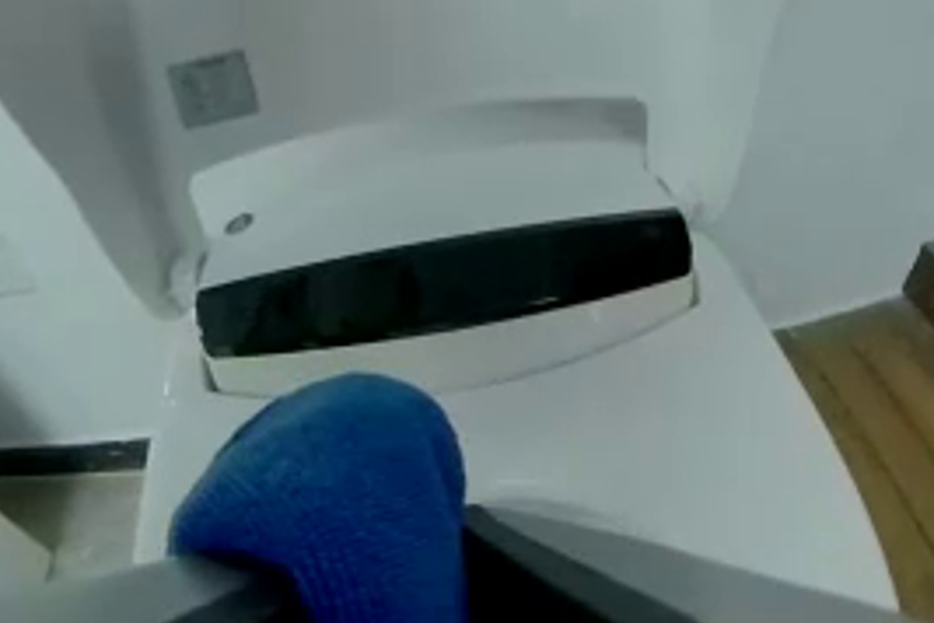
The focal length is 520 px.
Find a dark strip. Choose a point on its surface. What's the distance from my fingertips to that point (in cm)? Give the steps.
Where the fingertips would meet: pixel (389, 503), depth: about 10.7 cm
Dark strip: pixel (449, 285), depth: about 29.5 cm
Ahead = object depth - fingertip depth = 29.5 - 10.7 = 18.8 cm
Right of the fingertips: about 2.2 cm
Down from the fingertips: about -3.6 cm
Straight-line distance = sqrt(ahead^2 + right^2 + down^2) = sqrt(18.8^2 + 2.2^2 + (-3.6)^2) = 19.3 cm
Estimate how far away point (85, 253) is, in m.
0.534
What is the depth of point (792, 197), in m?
0.588
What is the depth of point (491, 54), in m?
0.311
